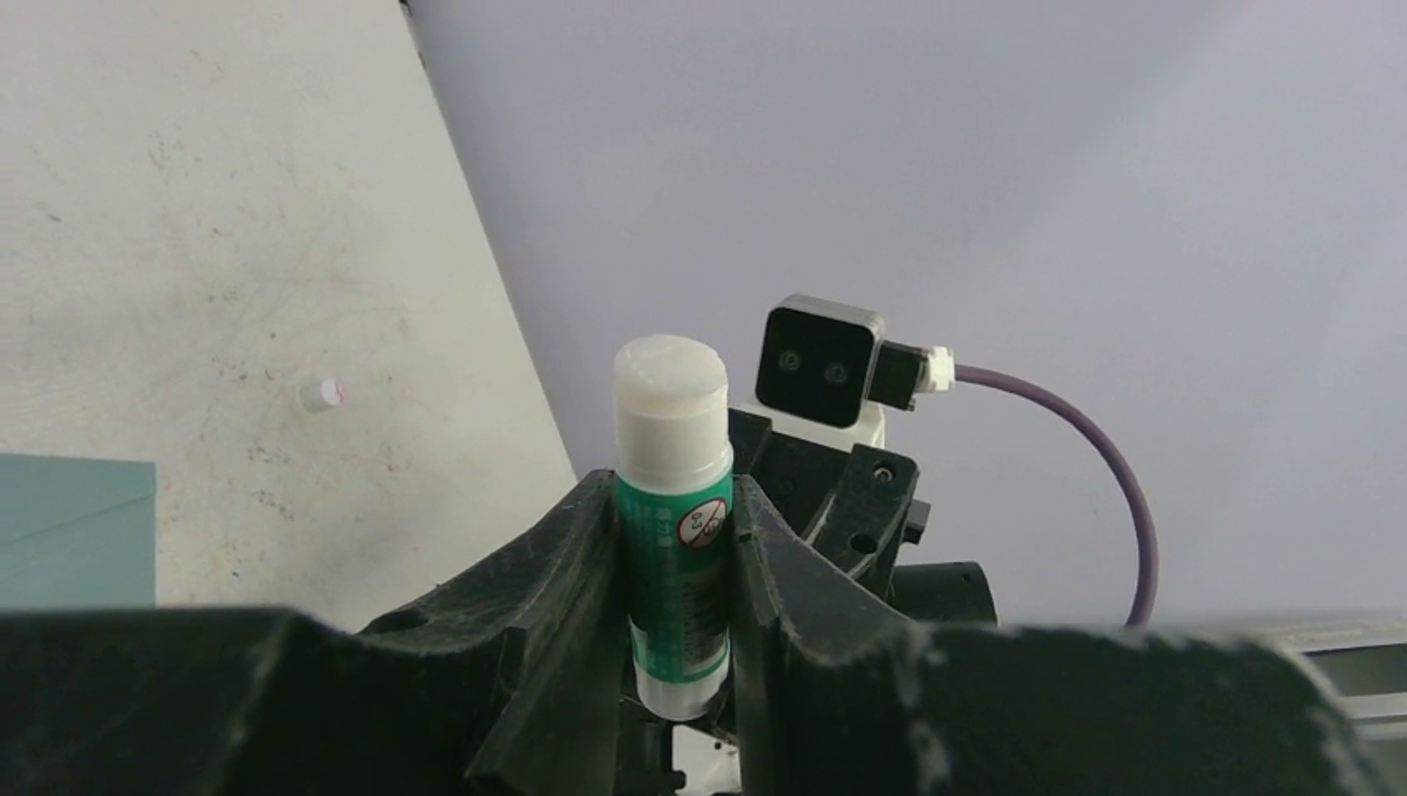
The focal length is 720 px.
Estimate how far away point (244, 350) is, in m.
0.467
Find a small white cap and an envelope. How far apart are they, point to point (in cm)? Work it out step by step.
Small white cap: pixel (671, 373), depth ≈ 10.9 cm
Envelope: pixel (75, 501), depth ≈ 35.7 cm
Difference across the image ≈ 31.4 cm
Depth difference = 35.7 - 10.9 = 24.8 cm
Total distance = √(difference across the image² + depth difference²) = √(31.4² + 24.8²) = 40.0 cm
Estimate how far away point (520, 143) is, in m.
0.789
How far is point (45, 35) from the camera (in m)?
0.396
